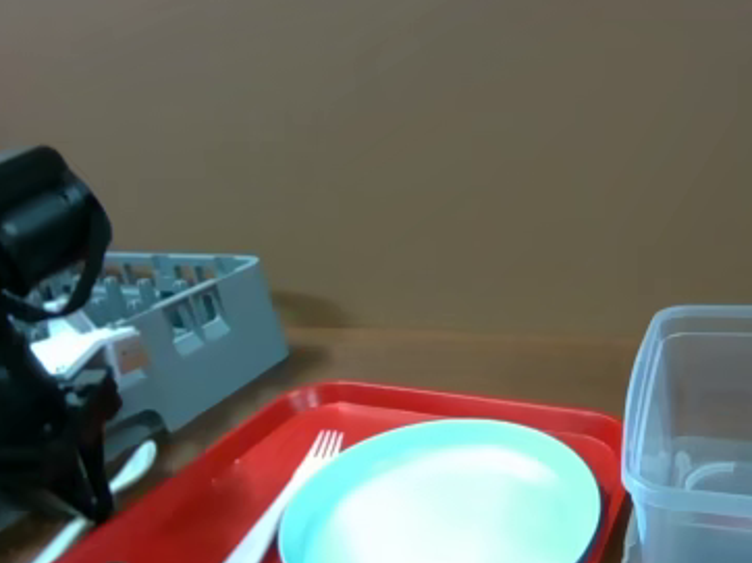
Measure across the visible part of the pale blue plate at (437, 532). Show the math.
Real size: about 18.0 cm
Opposite edges: (281, 528), (595, 528)
Size in the image = 595 - 281 = 314 px
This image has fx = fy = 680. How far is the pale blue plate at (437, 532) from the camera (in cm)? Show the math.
Depth = focal length * real size / size in the image = 680 * 18.0 / 314 = 39.0 cm
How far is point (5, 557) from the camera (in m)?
0.410
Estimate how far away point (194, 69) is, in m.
0.652
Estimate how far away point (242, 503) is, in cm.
44.5
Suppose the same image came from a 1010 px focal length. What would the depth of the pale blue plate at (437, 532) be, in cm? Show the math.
Depth = focal length * real size / size in the image = 1010 * 18.0 / 314 = 57.9 cm
